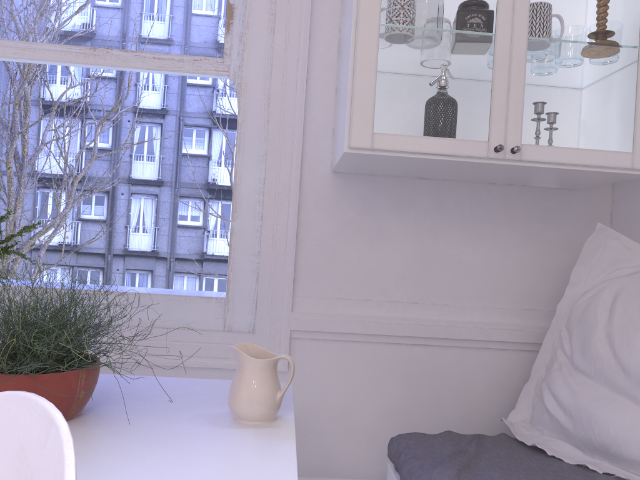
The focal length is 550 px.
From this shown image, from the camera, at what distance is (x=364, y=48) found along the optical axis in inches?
55.0

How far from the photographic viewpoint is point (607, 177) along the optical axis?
155cm

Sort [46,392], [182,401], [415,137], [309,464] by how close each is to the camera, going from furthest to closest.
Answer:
[309,464], [415,137], [182,401], [46,392]

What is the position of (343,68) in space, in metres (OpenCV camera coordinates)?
(0.07, -0.49, 1.58)

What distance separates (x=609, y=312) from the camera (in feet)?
4.97

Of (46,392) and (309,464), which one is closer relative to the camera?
(46,392)

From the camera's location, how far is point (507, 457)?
1.41m

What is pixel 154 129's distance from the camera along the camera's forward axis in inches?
199

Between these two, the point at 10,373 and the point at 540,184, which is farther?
the point at 540,184

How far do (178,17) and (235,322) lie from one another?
1060 millimetres

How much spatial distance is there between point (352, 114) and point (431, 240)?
0.59m

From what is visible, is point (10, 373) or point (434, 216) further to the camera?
point (434, 216)

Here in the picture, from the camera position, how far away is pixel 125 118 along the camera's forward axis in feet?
16.5

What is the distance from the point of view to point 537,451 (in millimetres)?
1489

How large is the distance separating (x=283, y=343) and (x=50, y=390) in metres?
0.84

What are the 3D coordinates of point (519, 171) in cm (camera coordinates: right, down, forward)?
(55, -19, 154)

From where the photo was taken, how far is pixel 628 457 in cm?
131

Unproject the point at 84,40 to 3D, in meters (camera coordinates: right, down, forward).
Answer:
(-0.80, -0.68, 1.89)

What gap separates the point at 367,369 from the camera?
179cm

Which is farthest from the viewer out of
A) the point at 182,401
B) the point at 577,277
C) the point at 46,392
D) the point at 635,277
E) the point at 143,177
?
the point at 143,177

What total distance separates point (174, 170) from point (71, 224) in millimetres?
1040

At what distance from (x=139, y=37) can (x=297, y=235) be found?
0.88 m

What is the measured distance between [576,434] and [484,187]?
0.79 m
